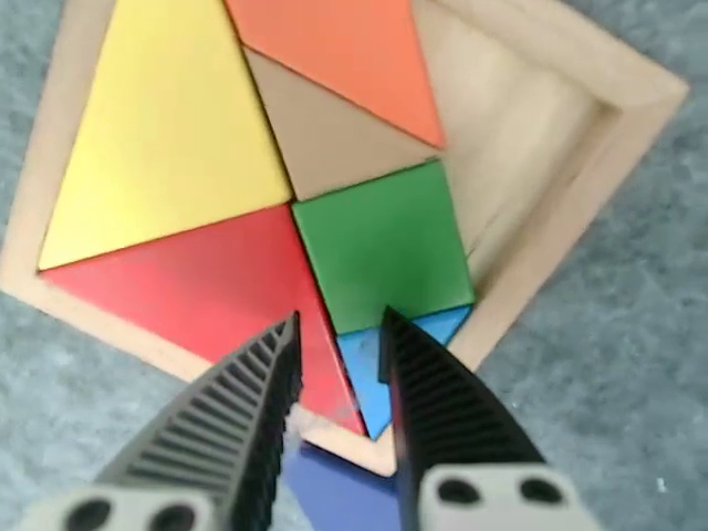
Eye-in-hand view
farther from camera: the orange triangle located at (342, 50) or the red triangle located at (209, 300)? the red triangle
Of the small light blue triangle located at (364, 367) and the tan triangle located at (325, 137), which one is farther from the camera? the small light blue triangle
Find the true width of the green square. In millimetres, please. 34 mm
